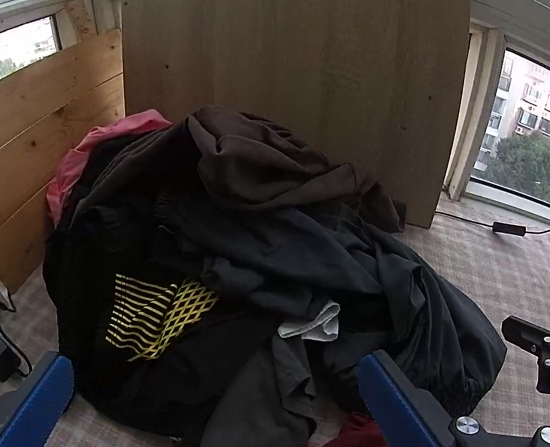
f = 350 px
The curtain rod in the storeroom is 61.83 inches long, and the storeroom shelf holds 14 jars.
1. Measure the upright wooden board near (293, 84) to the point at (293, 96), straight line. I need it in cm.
~1.7 centimeters
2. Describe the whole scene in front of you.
A large heap of mostly dark clothes lies on a checked floor covering, with a pink-red garment at the back left and a yellow-patterned piece near the front. Behind the heap stands a brown wooden panel, with wooden planks on the left wall and windows on both sides. Blue-tipped gripper fingers reach in from the bottom of the view.
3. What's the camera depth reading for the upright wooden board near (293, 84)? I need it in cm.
~46.8 centimeters
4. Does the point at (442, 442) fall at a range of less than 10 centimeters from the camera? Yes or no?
yes
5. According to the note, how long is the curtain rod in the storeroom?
The curtain rod is 61.83 inches long.
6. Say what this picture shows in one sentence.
The picture shows a big pile of dark clothing on the floor in front of a wooden panel, between two windows.
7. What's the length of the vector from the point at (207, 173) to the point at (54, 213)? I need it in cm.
~28.2 centimeters
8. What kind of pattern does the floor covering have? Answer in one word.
Checked
